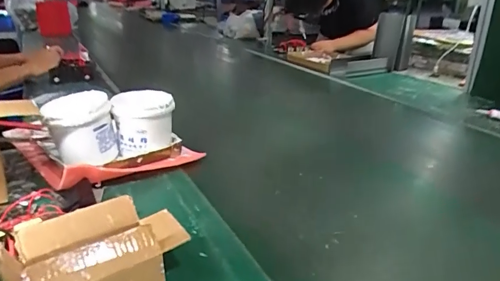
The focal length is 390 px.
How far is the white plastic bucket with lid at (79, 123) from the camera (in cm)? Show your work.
Endpoints: (44, 124), (114, 124)
Real span ≈ 13.5 cm
Span in pixels = 114 - 44 = 70 px
Depth = focal length · real span / span in pixels = 390 · 13.5 / 70 = 75.2 cm
